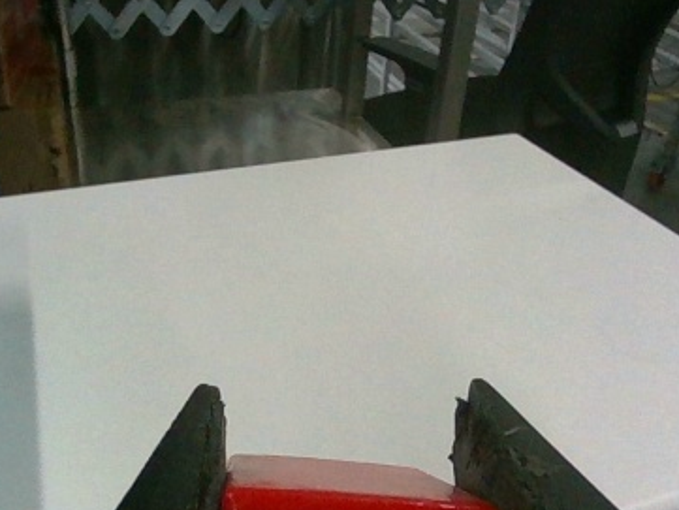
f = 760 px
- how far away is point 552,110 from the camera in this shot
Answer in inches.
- 55.5 in
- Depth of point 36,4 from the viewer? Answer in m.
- 1.285 m
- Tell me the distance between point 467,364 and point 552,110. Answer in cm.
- 97.8 cm
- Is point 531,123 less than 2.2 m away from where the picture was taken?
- yes
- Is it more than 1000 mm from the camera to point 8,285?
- no
